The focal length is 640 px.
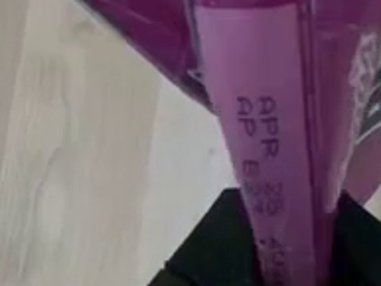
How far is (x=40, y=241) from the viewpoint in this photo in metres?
0.365

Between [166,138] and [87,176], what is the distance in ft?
0.166

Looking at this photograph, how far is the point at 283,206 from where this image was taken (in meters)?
0.073

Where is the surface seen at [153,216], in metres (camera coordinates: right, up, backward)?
(-0.019, -0.038, -0.342)

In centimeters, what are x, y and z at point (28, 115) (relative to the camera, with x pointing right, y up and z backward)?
(-9.4, 1.7, -37.9)

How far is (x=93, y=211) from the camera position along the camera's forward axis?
0.355 m

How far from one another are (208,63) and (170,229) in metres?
0.278

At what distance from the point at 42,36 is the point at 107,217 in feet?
0.384

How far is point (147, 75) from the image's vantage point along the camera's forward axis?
13.97 inches

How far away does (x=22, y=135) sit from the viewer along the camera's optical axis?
1.241 ft

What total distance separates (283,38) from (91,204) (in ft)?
1.002

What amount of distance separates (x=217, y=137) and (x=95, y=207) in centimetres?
7.9

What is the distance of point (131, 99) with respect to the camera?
35.6 cm

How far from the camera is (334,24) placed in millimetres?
65

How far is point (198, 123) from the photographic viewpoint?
34.0 centimetres

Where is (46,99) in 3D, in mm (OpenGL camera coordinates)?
(-83, 26, -376)

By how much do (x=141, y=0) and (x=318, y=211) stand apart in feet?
0.104

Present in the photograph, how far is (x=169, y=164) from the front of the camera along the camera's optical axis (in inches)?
13.49
